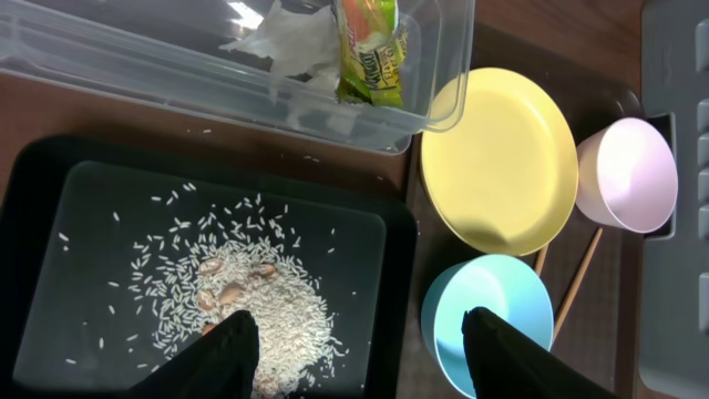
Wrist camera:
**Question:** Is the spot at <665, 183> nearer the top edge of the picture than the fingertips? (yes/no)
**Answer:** Yes.

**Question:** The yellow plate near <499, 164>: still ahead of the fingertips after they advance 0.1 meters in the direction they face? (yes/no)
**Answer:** Yes

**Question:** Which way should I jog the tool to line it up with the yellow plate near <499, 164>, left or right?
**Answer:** Going by the photo, right.

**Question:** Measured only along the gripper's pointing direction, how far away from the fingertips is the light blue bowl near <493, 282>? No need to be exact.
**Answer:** It's 20 centimeters.

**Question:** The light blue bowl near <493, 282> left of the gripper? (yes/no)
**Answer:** No

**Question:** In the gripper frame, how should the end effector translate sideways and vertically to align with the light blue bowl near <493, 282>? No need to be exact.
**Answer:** Shift 13 centimeters right and 14 centimeters down.

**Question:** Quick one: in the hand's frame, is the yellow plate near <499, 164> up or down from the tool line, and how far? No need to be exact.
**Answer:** The gripper should go 6 centimeters down.

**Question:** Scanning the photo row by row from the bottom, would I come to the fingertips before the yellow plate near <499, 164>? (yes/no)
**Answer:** Yes.

